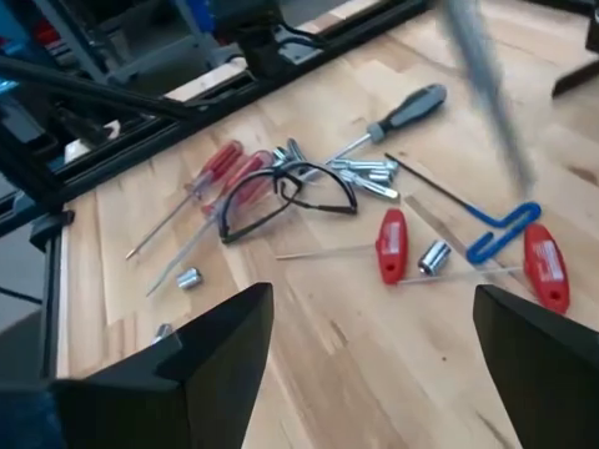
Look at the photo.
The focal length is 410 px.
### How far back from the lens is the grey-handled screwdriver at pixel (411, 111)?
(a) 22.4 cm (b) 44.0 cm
(b) 44.0 cm

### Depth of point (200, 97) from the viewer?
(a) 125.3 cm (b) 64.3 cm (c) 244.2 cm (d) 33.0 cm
(b) 64.3 cm

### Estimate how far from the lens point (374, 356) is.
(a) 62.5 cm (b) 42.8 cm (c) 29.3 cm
(c) 29.3 cm

